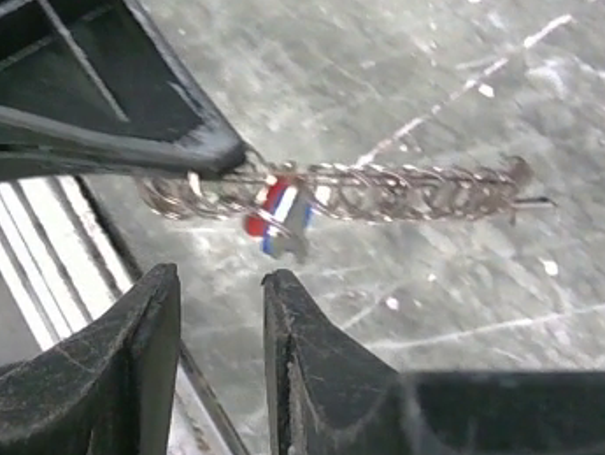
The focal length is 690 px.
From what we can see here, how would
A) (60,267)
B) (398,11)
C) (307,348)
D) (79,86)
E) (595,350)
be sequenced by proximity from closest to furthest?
(307,348)
(79,86)
(595,350)
(398,11)
(60,267)

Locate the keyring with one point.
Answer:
(376,194)

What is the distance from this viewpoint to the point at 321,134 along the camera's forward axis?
17.71 inches

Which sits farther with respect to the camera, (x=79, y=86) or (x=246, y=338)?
(x=246, y=338)

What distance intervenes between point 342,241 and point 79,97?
265 mm

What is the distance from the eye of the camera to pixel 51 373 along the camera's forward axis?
86 mm

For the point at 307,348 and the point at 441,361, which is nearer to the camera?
the point at 307,348

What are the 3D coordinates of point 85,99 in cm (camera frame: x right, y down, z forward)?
(-6.5, -3.8, 20.1)

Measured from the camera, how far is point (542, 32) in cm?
41.9

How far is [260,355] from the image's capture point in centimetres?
45.7

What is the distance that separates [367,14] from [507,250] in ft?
0.563

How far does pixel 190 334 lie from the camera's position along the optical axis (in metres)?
0.469

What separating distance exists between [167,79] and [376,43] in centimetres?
26.5

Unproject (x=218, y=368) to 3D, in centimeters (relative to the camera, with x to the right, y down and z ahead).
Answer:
(-5.7, 9.4, 46.4)

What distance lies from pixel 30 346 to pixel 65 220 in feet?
0.323

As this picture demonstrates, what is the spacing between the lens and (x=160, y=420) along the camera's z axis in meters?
0.117

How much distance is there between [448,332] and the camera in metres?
0.430

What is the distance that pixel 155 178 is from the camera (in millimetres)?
200
